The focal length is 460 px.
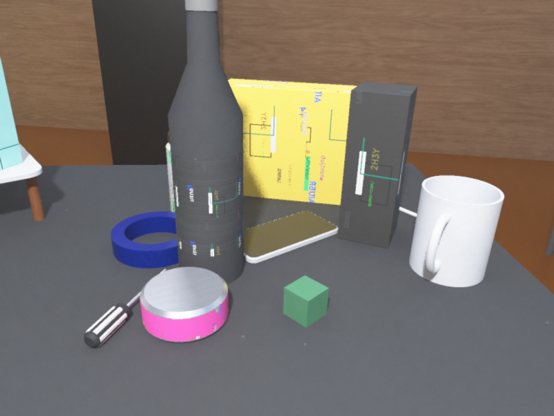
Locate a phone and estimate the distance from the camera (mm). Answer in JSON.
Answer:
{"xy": [284, 236], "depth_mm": 613}

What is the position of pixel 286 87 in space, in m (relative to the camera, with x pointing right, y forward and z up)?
(0.014, 0.681, 0.179)

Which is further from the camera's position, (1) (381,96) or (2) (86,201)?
(2) (86,201)

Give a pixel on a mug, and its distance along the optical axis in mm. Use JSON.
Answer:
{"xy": [458, 231], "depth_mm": 501}

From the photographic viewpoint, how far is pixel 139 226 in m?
0.613

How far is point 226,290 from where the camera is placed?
1.498 feet

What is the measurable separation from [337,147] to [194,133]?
30.1 centimetres

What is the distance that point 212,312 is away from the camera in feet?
1.409

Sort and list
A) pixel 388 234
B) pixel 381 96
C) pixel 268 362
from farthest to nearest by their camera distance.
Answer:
pixel 388 234, pixel 381 96, pixel 268 362

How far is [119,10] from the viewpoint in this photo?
2354mm

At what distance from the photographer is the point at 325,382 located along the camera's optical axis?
1.289 feet

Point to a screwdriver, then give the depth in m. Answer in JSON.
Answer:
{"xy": [109, 324], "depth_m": 0.431}

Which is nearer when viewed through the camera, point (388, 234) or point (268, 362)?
point (268, 362)

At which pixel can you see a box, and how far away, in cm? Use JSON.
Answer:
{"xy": [293, 139], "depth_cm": 69.7}

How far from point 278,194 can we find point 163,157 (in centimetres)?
209.3

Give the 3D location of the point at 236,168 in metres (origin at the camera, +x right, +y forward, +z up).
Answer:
(-0.042, 0.476, 0.041)

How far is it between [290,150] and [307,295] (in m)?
0.306

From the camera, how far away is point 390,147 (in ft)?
1.812

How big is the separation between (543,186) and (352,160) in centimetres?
242.6

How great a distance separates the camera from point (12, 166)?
622 millimetres

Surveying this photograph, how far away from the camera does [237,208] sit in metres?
0.495
